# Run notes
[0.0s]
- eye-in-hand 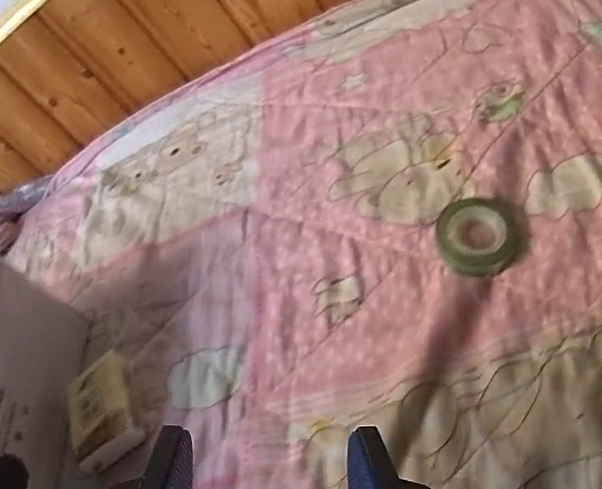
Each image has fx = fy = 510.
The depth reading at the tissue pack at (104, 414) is 310 millimetres.
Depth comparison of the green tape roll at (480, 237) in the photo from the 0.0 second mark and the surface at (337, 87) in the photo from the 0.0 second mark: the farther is the surface at (337, 87) in the photo from the 0.0 second mark.
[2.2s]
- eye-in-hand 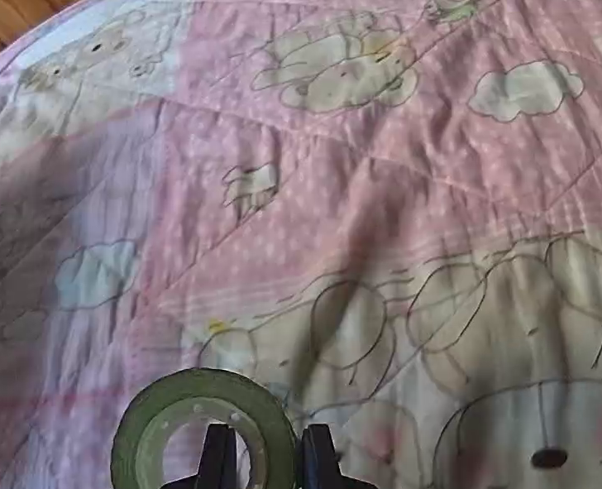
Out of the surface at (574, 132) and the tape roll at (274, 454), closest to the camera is the tape roll at (274, 454).
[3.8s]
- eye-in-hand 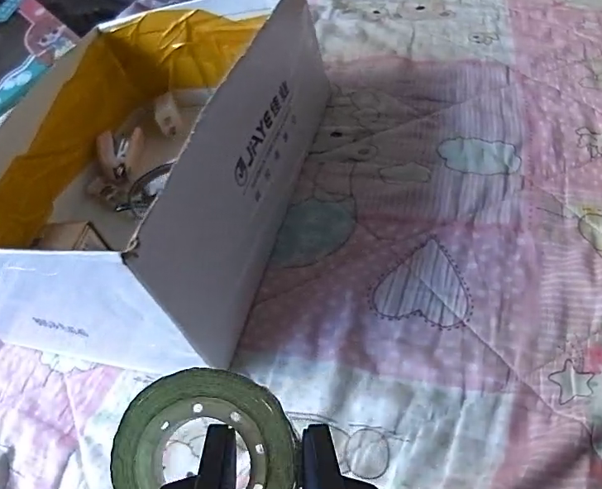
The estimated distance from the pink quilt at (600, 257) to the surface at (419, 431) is 165 millimetres.
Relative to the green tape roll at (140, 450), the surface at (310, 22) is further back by 293 millimetres.
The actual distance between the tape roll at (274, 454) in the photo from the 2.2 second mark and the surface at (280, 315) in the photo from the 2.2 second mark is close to 109 millimetres.
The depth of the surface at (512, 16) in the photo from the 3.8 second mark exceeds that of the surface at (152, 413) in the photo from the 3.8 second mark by 403 millimetres.
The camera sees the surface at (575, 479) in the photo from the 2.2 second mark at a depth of 144 millimetres.
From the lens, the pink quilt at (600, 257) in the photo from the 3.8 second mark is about 290 millimetres away.
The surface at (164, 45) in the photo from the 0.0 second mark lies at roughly 556 millimetres from the camera.
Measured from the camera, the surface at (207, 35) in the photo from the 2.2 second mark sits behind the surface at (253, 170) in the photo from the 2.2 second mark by 108 millimetres.
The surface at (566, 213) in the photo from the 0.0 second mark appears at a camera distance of 265 millimetres.
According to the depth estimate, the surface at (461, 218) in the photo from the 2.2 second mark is 218 millimetres from the camera.
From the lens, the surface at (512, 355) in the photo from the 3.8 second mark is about 266 millimetres away.
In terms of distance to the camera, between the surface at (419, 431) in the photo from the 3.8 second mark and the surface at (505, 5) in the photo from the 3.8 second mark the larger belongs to the surface at (505, 5) in the photo from the 3.8 second mark.
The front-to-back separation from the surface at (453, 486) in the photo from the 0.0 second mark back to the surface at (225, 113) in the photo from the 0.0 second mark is 329 millimetres.
